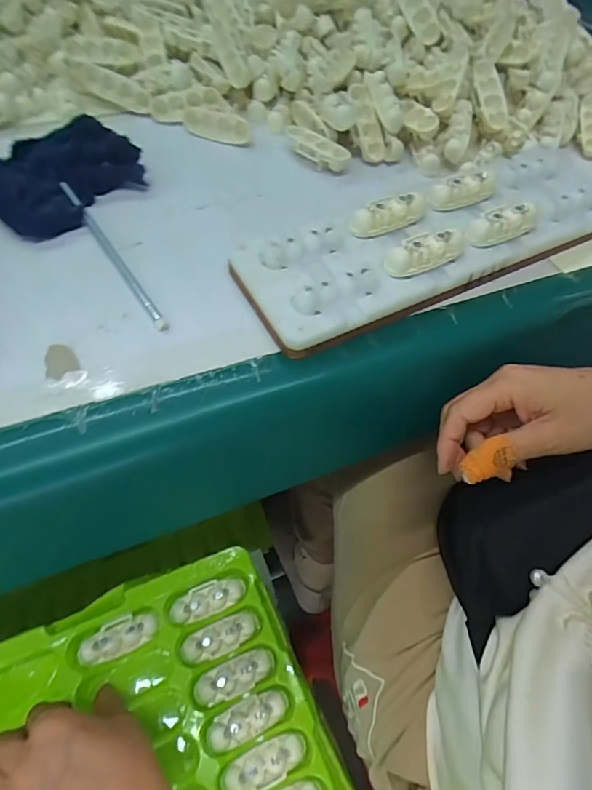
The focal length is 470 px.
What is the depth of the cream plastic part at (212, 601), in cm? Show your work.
Endpoints: (169, 616), (245, 583)
Real size: about 7.1 cm
Size in pixels = sqrt((245 - 169)^2 + (616 - 583)^2) = 83 px
Depth = focal length * real size / size in pixels = 470 * 7.1 / 83 = 40.2 cm
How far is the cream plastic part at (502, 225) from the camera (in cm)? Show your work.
Endpoints: (467, 235), (537, 214)
Real size: about 5.4 cm
Size in pixels = sqrt((537 - 467)^2 + (235 - 214)^2) = 73 px
Depth = focal length * real size / size in pixels = 470 * 5.4 / 73 = 34.8 cm
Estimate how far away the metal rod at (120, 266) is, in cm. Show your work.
Endpoints: (62, 182), (166, 331)
Real size: about 13.0 cm
Size in pixels = sqrt((166 - 62)^2 + (331 - 182)^2) = 182 px
Depth = focal length * real size / size in pixels = 470 * 13.0 / 182 = 33.6 cm
